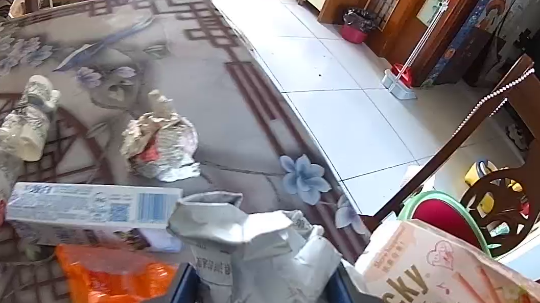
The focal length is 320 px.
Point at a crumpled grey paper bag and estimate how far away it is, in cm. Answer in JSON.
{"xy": [260, 263], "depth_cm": 9.6}
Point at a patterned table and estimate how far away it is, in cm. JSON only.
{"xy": [184, 44], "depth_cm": 42.8}
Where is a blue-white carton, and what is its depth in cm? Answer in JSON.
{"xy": [92, 212], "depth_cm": 21.0}
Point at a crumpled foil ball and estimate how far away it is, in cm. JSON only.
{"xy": [161, 146], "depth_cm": 25.2}
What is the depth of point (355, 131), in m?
1.615
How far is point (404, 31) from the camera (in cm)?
199.5
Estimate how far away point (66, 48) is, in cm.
36.7
